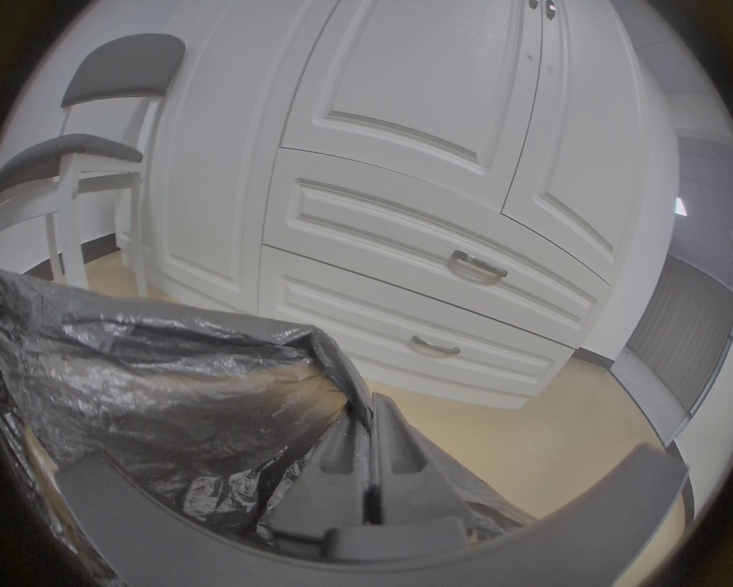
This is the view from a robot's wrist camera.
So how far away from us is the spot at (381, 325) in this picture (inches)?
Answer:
15.5 inches
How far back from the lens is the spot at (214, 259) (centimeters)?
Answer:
38.7 centimeters
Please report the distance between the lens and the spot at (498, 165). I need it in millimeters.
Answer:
250 millimeters
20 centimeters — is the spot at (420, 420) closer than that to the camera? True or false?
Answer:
false
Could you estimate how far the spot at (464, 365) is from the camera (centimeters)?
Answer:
40.9 centimeters
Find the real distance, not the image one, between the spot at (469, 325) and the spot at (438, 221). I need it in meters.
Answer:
0.211 meters
